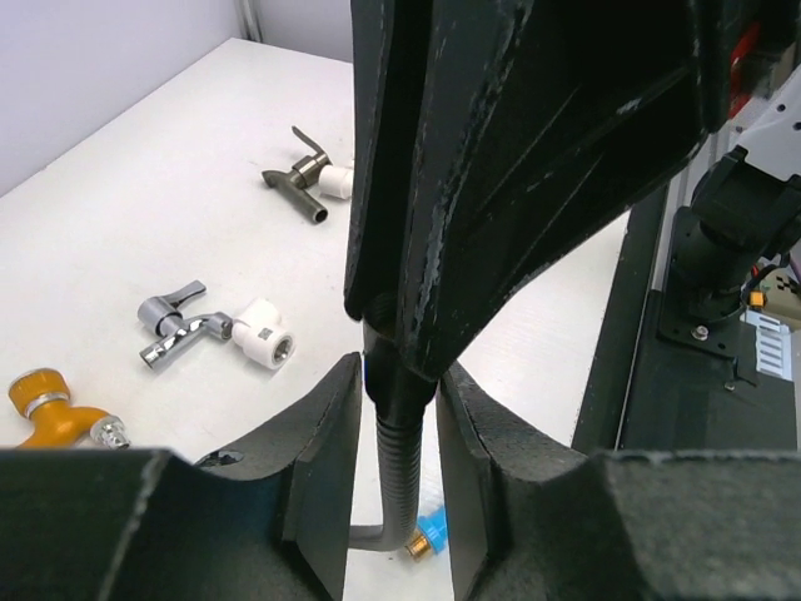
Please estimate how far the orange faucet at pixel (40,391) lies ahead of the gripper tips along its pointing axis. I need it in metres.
0.116 metres
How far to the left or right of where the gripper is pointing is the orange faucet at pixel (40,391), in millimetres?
294 millimetres left
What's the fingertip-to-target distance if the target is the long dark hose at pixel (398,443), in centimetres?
2.4 centimetres
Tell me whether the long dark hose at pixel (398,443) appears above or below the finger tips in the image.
below
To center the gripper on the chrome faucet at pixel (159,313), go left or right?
left
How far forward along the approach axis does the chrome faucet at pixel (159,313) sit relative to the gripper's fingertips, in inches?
7.9 inches
